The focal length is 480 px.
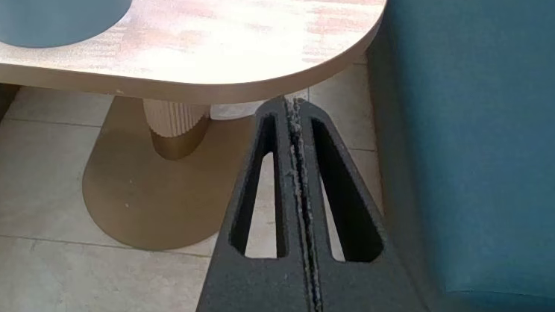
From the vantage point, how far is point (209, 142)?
1175mm

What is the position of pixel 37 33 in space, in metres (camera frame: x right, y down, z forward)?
(-0.159, -0.081, 0.304)

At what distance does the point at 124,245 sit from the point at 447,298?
659mm

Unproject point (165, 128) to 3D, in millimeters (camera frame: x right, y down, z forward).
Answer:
(-256, -62, 1074)

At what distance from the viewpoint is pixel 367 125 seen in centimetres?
129.3

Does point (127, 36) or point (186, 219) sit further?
point (186, 219)

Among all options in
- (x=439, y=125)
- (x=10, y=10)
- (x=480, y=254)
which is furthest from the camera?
(x=439, y=125)

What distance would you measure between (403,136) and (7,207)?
2.772 ft

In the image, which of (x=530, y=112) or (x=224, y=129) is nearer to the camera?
(x=530, y=112)

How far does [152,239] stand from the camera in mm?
1015

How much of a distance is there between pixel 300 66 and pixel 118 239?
32.09 inches

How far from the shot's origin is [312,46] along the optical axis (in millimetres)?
328

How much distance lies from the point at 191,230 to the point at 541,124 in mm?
683

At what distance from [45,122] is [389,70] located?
845 mm

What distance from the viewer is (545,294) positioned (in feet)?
1.837

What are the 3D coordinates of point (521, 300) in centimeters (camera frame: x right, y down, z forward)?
(27.3, 16.2, 56.5)

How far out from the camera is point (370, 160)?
4.028 ft

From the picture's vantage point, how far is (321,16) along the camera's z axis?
0.347 metres

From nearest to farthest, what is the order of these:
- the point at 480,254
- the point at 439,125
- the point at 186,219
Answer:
the point at 480,254 → the point at 439,125 → the point at 186,219

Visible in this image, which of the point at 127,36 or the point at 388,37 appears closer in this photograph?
the point at 127,36

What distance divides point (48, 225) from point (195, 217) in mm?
314

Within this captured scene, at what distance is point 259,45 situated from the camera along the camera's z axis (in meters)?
0.328

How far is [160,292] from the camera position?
3.074 feet
